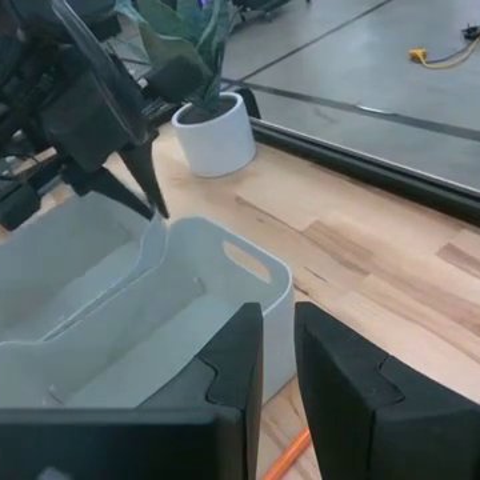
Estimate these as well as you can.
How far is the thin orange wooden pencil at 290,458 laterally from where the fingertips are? Right: 0.9 inches
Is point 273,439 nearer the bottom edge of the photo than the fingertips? Yes
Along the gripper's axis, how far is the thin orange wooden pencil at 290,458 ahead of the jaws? 4.3 inches
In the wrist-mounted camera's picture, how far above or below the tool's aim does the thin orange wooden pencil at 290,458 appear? Down: 6.5 inches
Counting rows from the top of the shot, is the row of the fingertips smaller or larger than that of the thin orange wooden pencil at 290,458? Smaller
